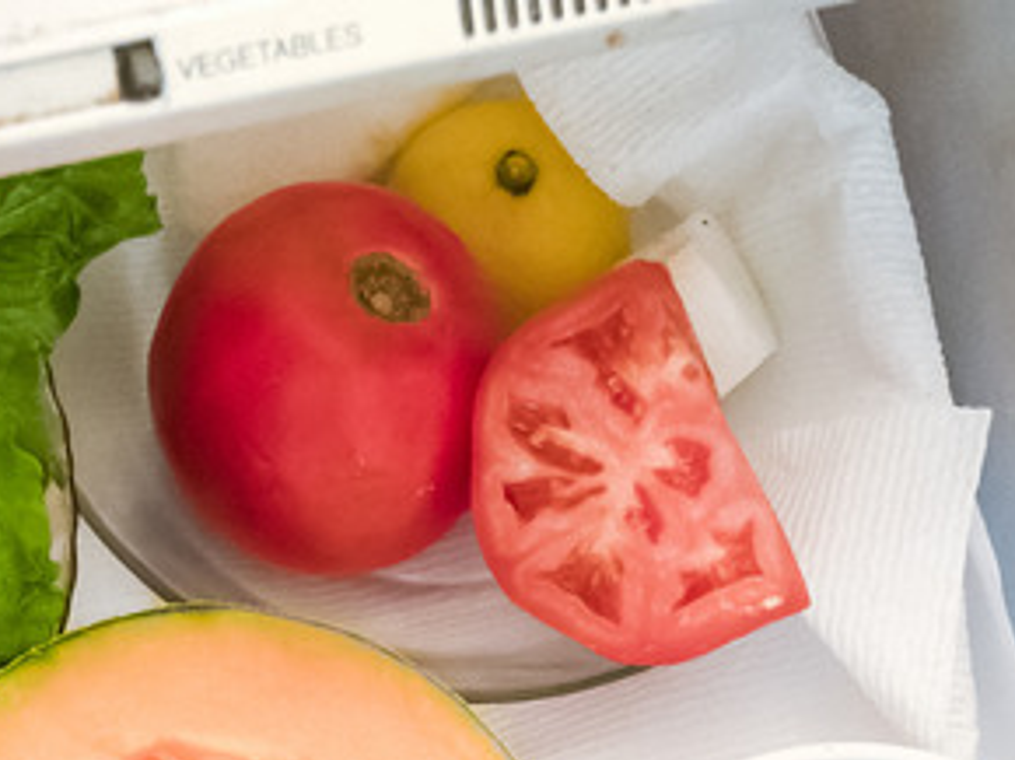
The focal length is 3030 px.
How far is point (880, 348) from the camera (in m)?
0.667
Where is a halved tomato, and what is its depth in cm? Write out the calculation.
Pixel: (624, 481)
Opposite edges: (554, 306), (694, 653)
Span in pixels = sqrt((694 - 554)**2 + (653 - 306)**2) = 374 px
True span ~ 7.9 cm
Depth = focal length * true span / span in pixels = 3030 * 7.9 / 374 = 64.0 cm
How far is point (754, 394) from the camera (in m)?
0.679
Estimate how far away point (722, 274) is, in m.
0.658
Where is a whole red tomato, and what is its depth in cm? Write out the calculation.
Pixel: (323, 376)
Opposite edges: (309, 569), (337, 183)
Span in pixels = sqrt((337 - 309)**2 + (569 - 183)**2) = 387 px
True span ~ 8.2 cm
Depth = focal length * true span / span in pixels = 3030 * 8.2 / 387 = 64.2 cm
